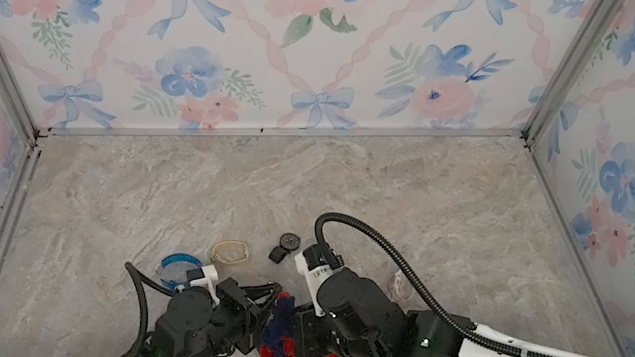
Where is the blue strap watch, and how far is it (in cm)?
(174, 271), 100.7 cm
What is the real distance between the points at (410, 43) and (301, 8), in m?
0.24
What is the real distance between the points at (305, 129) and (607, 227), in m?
0.65
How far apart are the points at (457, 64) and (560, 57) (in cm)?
20.9
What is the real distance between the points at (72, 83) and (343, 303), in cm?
84.9
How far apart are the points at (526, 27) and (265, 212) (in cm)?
64.9
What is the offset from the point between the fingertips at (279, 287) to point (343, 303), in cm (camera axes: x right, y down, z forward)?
5.7, -2.8, -23.8
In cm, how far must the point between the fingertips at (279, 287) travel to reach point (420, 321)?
27.0
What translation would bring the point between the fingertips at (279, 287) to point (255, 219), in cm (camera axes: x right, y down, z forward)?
-3.6, -9.0, 27.1
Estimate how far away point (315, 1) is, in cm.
102.5
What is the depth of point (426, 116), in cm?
124.8
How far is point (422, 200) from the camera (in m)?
1.12
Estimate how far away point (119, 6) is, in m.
1.03
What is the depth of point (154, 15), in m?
1.04
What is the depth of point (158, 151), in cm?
120.6
